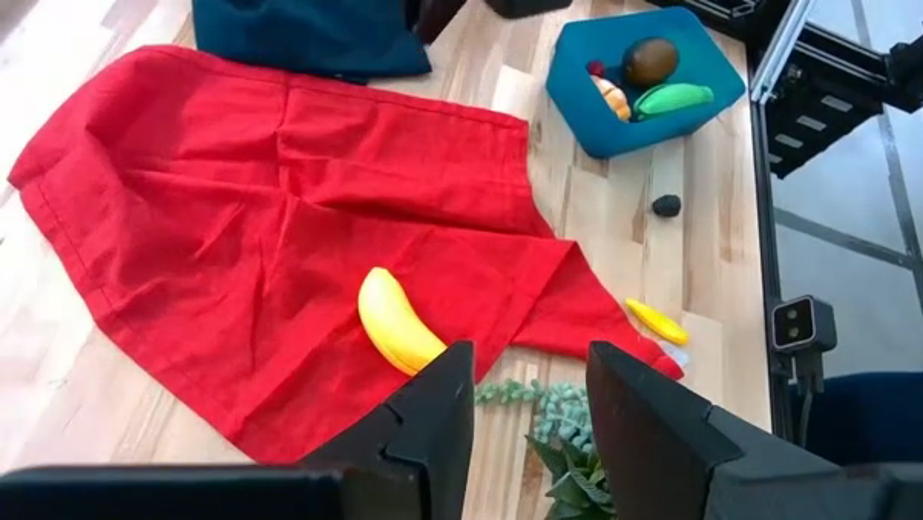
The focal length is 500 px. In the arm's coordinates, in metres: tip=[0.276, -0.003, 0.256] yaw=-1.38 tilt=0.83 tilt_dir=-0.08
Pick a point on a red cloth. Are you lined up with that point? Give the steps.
Red cloth: pixel (226, 181)
Where the gripper would land, going straight down: (403, 468)
Gap right in the picture ≈ -0.154 m
Gap up in the picture ≈ 0.206 m
Picture right, in the arm's axes = (cos(yaw), sin(yaw)) = (cos(-1.38), sin(-1.38)) = (0.190, -0.982)
Picture up, in the arm's axes = (-sin(yaw), cos(yaw)) = (0.982, 0.190)
Move = gap right * picture right + gap up * picture up = -0.154 * (0.190, -0.982) + 0.206 * (0.982, 0.190) = (0.173, 0.190) m
Goal = tip + move = (0.276, -0.003) + (0.173, 0.190) = (0.449, 0.187) m
Length of the move = sqrt(0.173^2 + 0.190^2) = 0.257 m
Lined up (within 0.02 m)? 0.257 >= 0.02, so no
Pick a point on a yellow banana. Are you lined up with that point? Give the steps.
Yellow banana: pixel (655, 321)
Where the gripper would land, going straight down: (403, 468)
Gap right in the picture ≈ 0.210 m
Gap up in the picture ≈ 0.124 m
Picture right, in the arm's axes = (cos(yaw), sin(yaw)) = (cos(-1.38), sin(-1.38)) = (0.190, -0.982)
Picture up, in the arm's axes = (-sin(yaw), cos(yaw)) = (0.982, 0.190)
Move = gap right * picture right + gap up * picture up = 0.210 * (0.190, -0.982) + 0.124 * (0.982, 0.190) = (0.162, -0.183) m
Goal = tip + move = (0.276, -0.003) + (0.162, -0.183) = (0.438, -0.186) m
Length of the move = sqrt(0.162^2 + (-0.183)^2) = 0.244 m
Lined up (within 0.02 m)? 0.244 >= 0.02, so no
